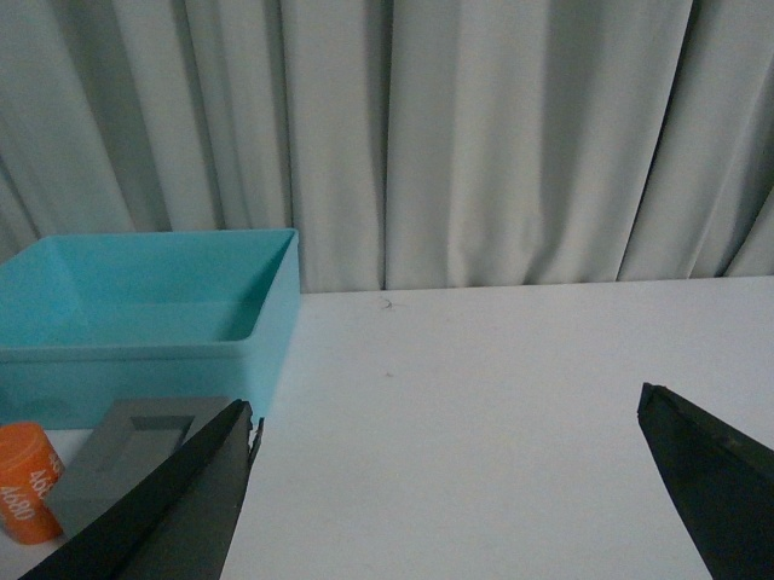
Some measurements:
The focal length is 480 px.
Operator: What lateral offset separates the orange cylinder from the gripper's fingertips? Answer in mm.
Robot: 254 mm to the left
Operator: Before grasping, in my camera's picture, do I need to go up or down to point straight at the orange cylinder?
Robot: down
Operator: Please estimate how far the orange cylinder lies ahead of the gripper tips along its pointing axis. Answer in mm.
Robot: 149 mm
